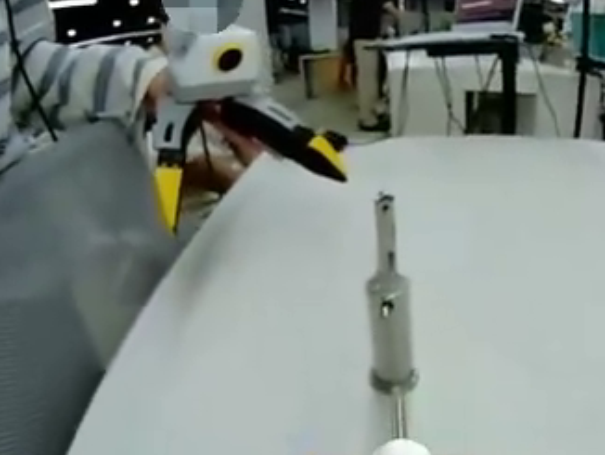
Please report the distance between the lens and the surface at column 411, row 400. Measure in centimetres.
Around 18.3 centimetres.
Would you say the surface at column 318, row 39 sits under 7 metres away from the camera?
Yes
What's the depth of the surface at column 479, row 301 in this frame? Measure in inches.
Depth: 9.5 inches.
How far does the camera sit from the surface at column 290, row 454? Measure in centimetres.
Somewhere near 16.9 centimetres.
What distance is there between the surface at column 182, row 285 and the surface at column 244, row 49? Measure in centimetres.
About 20.3 centimetres, straight-line.
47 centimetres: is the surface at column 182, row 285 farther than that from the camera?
No
